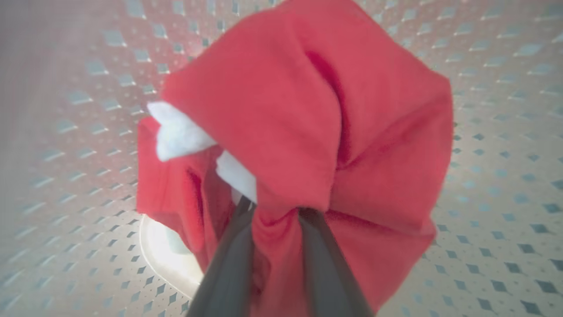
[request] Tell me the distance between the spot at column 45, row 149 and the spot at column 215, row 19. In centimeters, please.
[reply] 18.1 centimetres
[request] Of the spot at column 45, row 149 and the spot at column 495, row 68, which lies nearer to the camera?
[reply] the spot at column 45, row 149
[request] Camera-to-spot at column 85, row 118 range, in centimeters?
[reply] 15.9 centimetres
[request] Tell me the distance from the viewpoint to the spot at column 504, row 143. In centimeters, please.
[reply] 20.8 centimetres
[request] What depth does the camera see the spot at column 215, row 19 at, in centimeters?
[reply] 18.1 centimetres
